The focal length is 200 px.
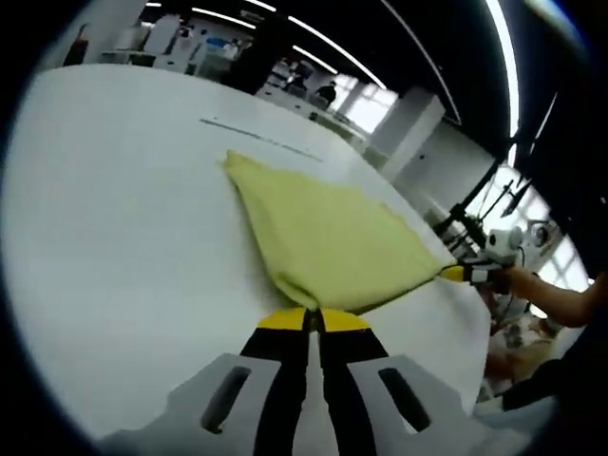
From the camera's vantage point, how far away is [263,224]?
6.67 inches

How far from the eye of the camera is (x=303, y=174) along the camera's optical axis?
12.87 inches

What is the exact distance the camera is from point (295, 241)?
173mm

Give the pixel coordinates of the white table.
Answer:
(114, 218)

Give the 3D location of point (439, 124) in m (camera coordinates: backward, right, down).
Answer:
(-4.080, 3.346, -2.590)

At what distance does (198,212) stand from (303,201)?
12.8cm

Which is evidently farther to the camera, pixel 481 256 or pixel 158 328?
pixel 481 256

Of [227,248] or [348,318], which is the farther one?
[227,248]

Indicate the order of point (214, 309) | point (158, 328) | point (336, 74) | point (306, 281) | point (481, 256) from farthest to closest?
point (336, 74)
point (481, 256)
point (306, 281)
point (214, 309)
point (158, 328)

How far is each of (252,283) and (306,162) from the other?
30.3 centimetres

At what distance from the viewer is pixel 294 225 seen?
193 mm

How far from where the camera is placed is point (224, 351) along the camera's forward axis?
87 mm

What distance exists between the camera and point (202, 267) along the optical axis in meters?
0.118

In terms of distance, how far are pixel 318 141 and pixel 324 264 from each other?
1.816 feet

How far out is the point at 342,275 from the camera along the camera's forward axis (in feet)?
0.557

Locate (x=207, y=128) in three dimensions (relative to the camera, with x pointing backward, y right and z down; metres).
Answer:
(-0.271, -0.171, -0.154)

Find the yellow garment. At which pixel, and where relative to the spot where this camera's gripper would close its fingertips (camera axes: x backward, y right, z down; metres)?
[328,242], offset (-0.077, 0.018, -0.031)

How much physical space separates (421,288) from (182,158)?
362 millimetres

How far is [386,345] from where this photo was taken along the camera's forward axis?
0.145 m
